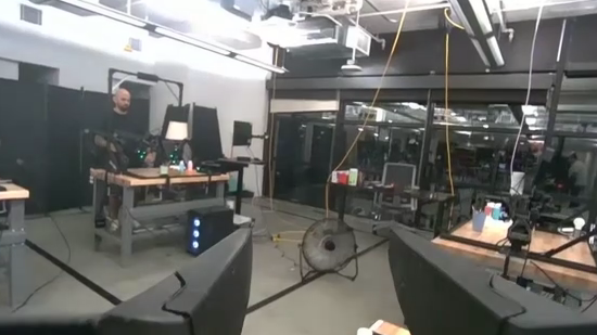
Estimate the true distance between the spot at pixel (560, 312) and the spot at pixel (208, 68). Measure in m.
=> 5.851
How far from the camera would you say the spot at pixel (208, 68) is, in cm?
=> 551.1
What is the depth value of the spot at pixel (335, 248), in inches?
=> 141.4
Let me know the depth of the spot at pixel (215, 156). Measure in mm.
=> 4496
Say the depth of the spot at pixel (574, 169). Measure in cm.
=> 408.2
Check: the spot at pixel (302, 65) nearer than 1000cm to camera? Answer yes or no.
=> Yes
